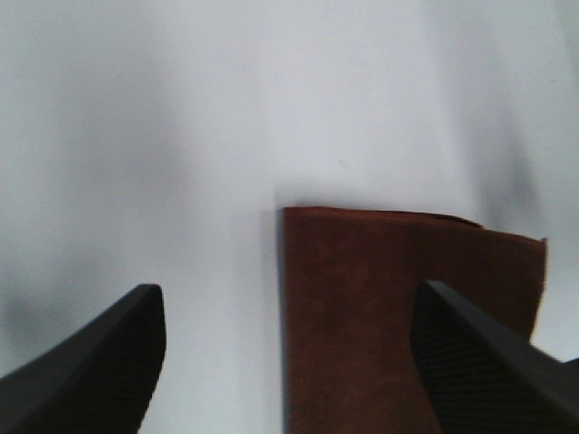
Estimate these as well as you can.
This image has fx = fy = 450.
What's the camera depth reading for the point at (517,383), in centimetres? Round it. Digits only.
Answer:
7
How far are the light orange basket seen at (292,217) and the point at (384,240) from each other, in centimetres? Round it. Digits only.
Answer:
no light orange basket in this image
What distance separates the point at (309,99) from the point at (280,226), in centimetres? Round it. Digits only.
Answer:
9
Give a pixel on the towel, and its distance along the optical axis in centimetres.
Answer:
(398,317), 29 cm
